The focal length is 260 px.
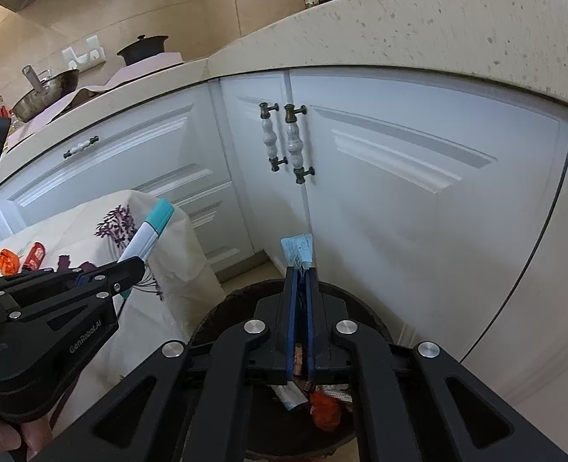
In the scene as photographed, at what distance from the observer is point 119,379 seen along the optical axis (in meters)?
0.192

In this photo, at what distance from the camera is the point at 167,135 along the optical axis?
632 millimetres

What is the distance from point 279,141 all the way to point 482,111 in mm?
327

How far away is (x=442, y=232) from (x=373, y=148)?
108mm

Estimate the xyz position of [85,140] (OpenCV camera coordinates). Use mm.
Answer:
(-532, -223, 516)

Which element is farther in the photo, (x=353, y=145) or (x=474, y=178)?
(x=353, y=145)

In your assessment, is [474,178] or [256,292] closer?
[474,178]

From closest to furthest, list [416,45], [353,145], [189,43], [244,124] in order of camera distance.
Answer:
[416,45] < [353,145] < [244,124] < [189,43]

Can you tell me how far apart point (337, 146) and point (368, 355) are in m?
0.272

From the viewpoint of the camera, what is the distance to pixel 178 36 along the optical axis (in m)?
0.874

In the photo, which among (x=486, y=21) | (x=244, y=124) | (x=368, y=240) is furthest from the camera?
(x=244, y=124)

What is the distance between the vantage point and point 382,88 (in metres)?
0.192

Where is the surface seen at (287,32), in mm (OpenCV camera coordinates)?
(0, -211, 222)

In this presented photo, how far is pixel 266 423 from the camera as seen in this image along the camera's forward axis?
31.5 centimetres

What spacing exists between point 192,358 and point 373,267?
30.5 cm

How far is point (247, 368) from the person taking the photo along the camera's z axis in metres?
0.068

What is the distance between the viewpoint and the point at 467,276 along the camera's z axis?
0.634 ft

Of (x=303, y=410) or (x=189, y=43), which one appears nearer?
(x=303, y=410)

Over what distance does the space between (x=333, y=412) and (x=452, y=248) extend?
283mm

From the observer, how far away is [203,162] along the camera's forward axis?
0.725m

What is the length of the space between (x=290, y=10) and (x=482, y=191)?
842mm

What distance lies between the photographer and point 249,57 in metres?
0.338

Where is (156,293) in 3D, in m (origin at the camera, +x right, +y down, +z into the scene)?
(-0.187, 0.094, 0.345)
